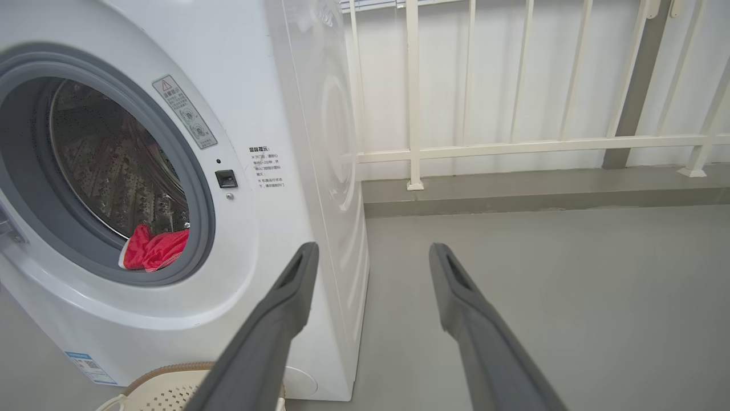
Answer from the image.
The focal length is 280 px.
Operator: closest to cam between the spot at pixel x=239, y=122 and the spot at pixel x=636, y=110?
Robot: The spot at pixel x=239, y=122
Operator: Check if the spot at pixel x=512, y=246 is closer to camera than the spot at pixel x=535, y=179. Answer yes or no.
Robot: Yes
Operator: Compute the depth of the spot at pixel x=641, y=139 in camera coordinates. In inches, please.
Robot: 45.0 inches
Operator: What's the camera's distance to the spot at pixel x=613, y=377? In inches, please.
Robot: 21.4 inches
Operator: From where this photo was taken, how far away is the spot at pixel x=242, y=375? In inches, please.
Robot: 2.4 inches
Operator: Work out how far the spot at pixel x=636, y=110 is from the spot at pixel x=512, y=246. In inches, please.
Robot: 34.8 inches
